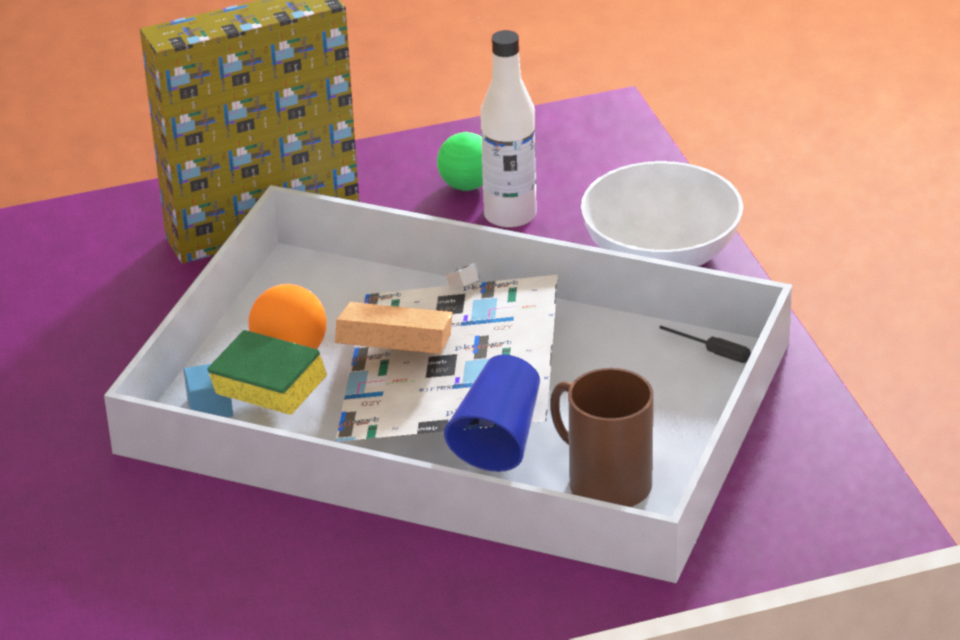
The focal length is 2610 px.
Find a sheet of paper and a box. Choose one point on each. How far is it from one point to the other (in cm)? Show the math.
Sheet of paper: pixel (446, 377), depth ≈ 265.0 cm
Box: pixel (247, 113), depth ≈ 285.5 cm
Difference in the image plane ≈ 35.9 cm
Depth difference = 285.5 - 265.0 = 20.5 cm
Straight-line distance = sqrt(difference in the image plane^2 + depth difference^2) = sqrt(35.9^2 + 20.5^2) = 41.3 cm
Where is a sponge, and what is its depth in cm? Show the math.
Pixel: (267, 372)
Edges: (217, 357), (316, 385)
Size in the image = sqrt((316 - 217)^2 + (385 - 357)^2) = 103 px
Actual size ≈ 10.8 cm
Distance from the camera = focal length * actual size / size in the image = 2610 * 10.8 / 103 = 273.7 cm
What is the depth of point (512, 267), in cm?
284.8
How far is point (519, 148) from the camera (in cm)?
290.8
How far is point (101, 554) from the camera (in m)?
2.539
